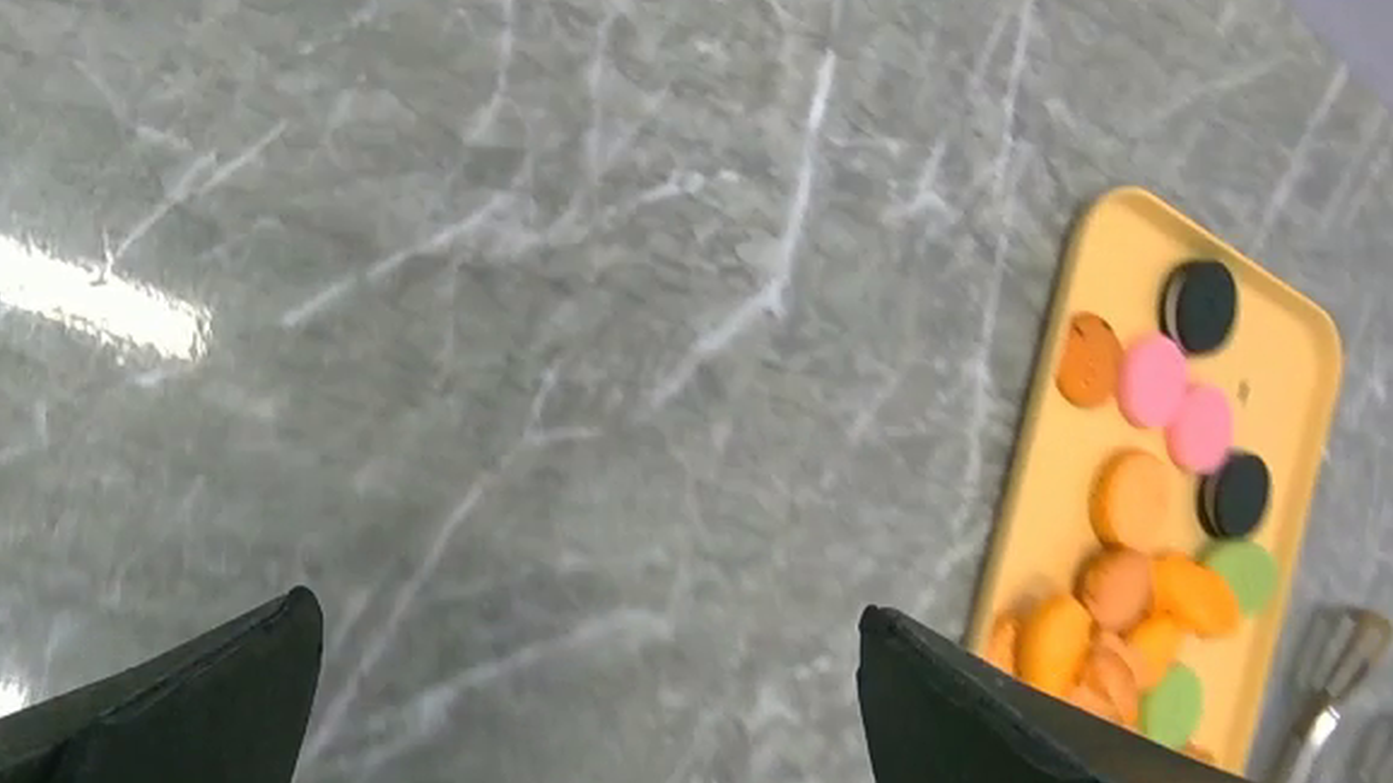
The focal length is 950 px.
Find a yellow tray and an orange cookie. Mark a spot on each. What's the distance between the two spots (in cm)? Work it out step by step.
Yellow tray: at (1278, 364), depth ≈ 50.0 cm
Orange cookie: at (1090, 357), depth ≈ 42.7 cm
Gap in the image plane ≈ 13.9 cm
Depth gap = 50.0 − 42.7 = 7.3 cm
Total distance = √(gap in the image plane² + depth gap²) = √(13.9² + 7.3²) = 15.7 cm
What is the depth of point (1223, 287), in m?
0.456
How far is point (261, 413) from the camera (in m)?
0.279
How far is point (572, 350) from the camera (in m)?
0.321
